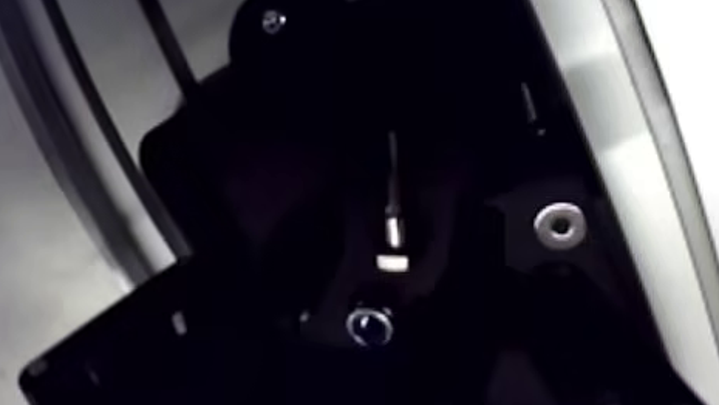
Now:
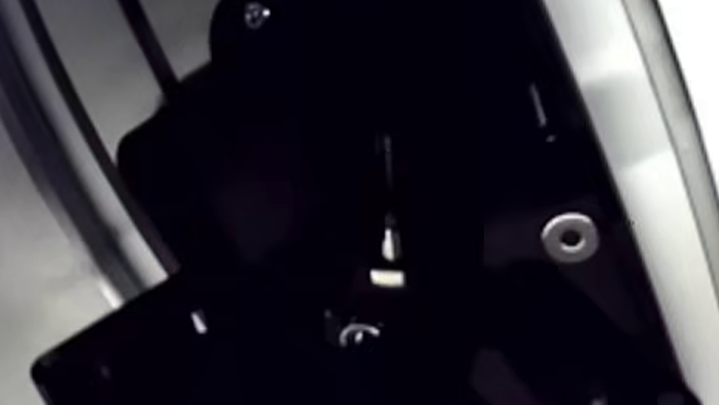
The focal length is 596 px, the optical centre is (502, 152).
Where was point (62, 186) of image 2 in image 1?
[81, 180]
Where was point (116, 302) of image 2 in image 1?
[127, 289]
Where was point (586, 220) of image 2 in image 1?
[575, 209]
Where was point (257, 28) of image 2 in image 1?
[274, 33]
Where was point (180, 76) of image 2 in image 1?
[199, 78]
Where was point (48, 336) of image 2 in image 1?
[61, 327]
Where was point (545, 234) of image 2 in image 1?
[537, 223]
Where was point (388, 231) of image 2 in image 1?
[393, 219]
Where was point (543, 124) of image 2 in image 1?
[533, 119]
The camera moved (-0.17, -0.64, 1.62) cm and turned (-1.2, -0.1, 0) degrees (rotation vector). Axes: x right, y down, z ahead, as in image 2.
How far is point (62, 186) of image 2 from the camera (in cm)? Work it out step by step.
Match in image 1: (81, 180)
Lens distortion: too large to triangulate
Depth by eye: about 19.5 cm
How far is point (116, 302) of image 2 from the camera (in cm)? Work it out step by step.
Match in image 1: (127, 289)
Lens distortion: too large to triangulate
Depth by eye: about 21.0 cm
